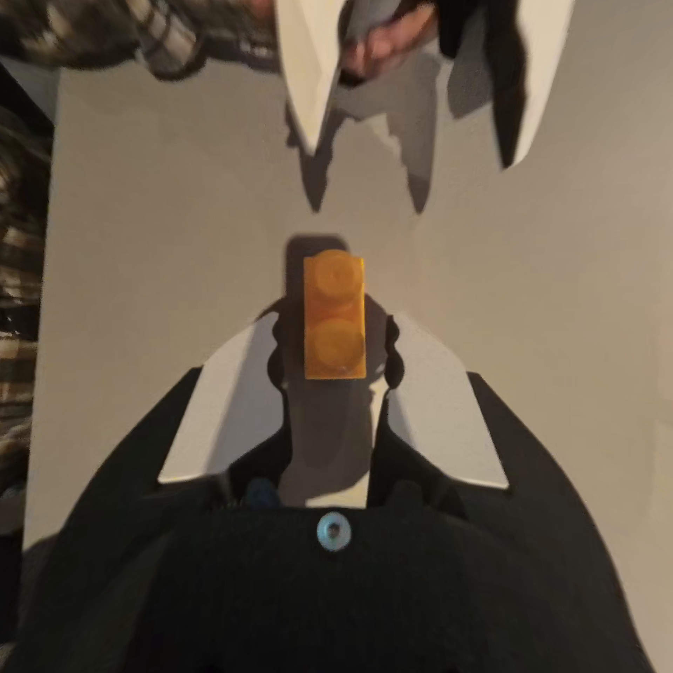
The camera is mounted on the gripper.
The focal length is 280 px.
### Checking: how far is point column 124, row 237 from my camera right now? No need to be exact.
About 22 cm

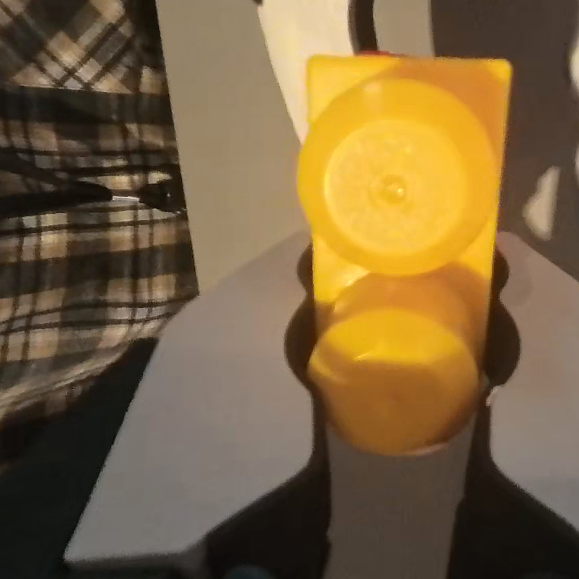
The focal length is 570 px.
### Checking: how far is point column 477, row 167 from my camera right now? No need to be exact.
About 7 cm

